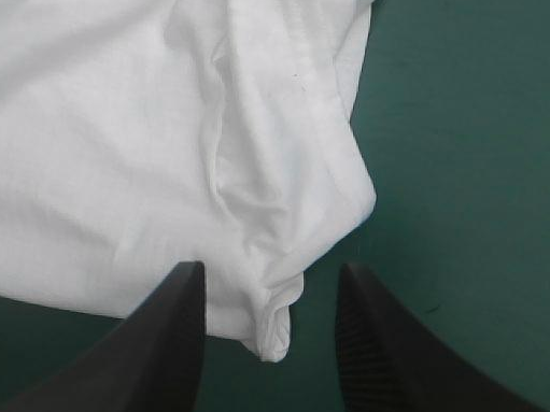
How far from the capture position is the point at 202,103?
0.933ft

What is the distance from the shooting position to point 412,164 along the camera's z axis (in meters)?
0.27

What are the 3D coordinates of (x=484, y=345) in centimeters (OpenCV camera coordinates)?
(10.2, 6.8, 27.0)

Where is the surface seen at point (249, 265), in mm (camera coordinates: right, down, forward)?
(-12, 28, 259)

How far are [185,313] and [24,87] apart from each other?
0.25 metres

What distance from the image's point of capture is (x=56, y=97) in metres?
0.29

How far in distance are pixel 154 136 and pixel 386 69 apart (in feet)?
0.42

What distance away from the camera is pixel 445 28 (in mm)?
268

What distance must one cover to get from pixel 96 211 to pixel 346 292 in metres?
0.21

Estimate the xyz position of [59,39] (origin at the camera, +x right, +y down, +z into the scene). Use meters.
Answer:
(-0.122, -0.095, 0.295)

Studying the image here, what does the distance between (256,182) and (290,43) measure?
0.07m

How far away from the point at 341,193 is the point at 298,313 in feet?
0.23

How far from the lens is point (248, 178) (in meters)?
0.27

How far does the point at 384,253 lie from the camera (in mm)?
275

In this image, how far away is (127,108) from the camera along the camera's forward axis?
0.951 ft

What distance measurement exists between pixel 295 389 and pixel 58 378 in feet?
0.73

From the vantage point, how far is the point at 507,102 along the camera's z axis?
10.43 inches

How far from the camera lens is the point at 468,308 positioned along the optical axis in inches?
10.64
